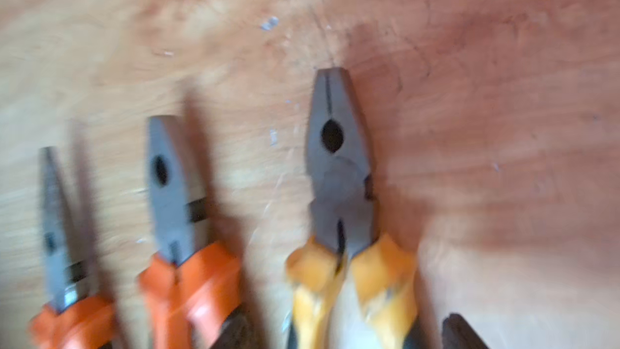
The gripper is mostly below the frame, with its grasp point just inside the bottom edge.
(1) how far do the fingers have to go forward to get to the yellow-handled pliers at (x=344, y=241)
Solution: around 0.027 metres
